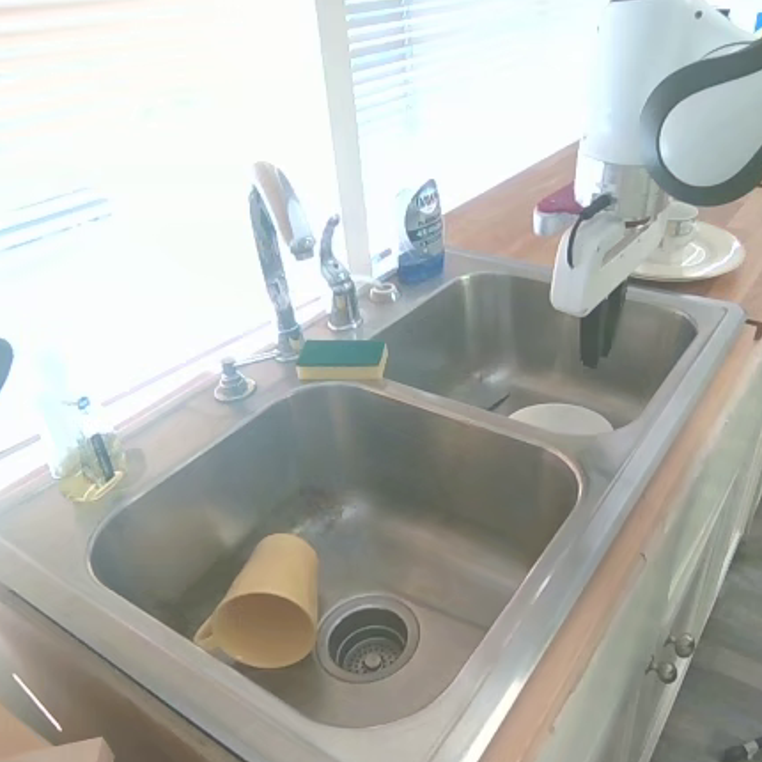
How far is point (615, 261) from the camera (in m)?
0.665
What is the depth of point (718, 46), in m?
0.553
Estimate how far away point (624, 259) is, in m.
0.686
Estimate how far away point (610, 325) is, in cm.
75.7
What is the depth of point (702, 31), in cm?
55.1
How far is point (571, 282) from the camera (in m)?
0.624
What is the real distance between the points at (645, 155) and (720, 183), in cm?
6.3
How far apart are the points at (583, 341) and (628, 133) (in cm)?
21.9
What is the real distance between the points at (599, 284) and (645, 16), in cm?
21.9
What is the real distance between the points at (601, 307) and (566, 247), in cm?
10.2
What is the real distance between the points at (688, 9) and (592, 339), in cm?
30.7
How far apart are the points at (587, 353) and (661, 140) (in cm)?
28.2
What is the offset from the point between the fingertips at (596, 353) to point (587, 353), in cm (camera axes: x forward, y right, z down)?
-2.2, -1.3, 0.1
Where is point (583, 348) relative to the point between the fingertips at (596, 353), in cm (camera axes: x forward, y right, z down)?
-2.4, -1.7, -0.4
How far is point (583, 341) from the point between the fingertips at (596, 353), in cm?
3.7
